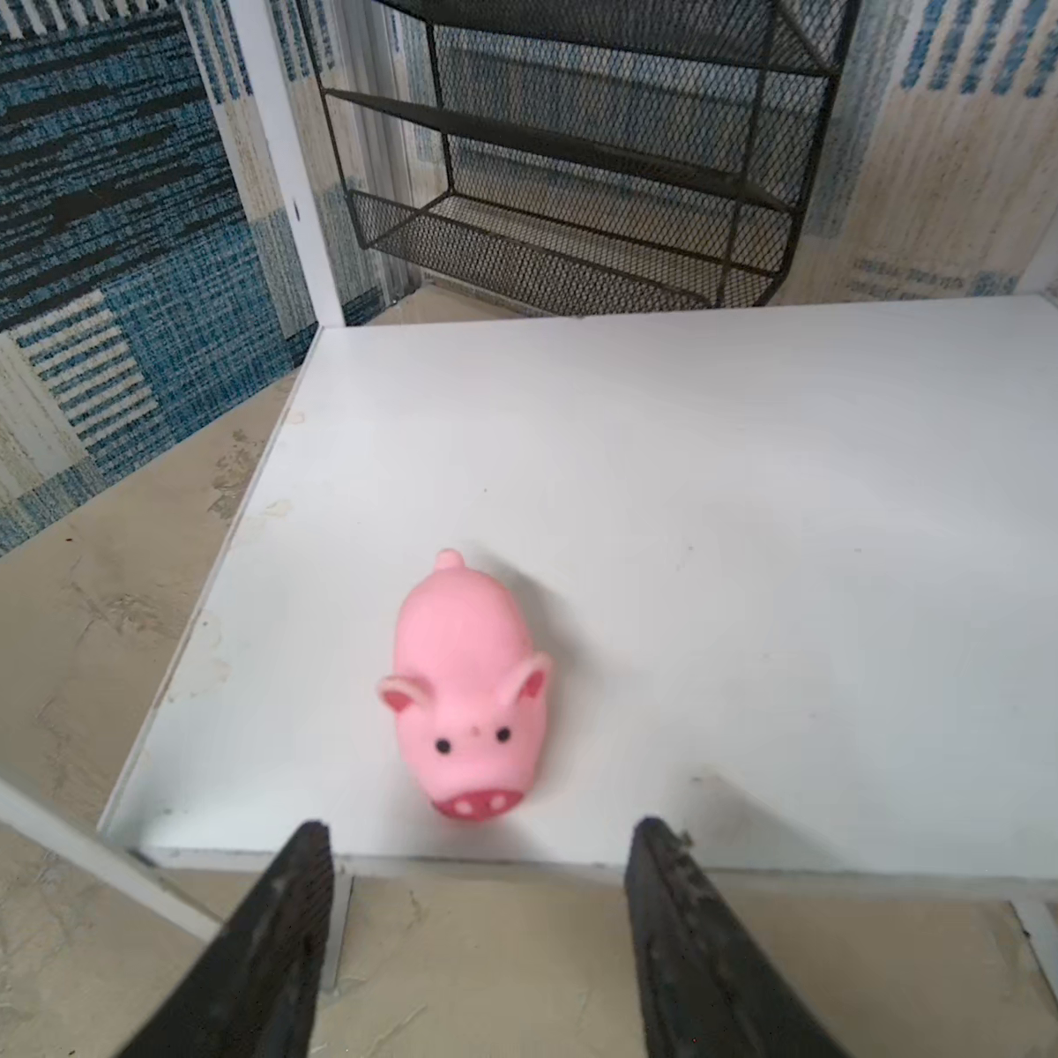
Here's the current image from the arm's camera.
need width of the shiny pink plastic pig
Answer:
3.2 cm
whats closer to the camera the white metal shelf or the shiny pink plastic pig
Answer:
the shiny pink plastic pig
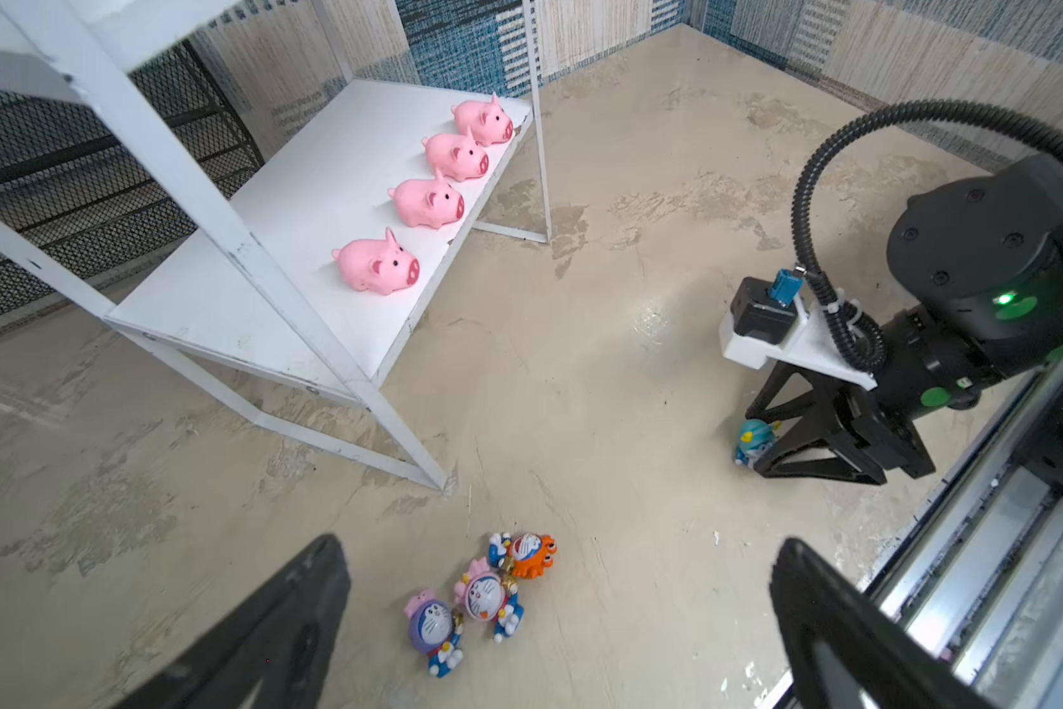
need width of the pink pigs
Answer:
4.3 cm
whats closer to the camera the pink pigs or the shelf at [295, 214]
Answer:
the pink pigs
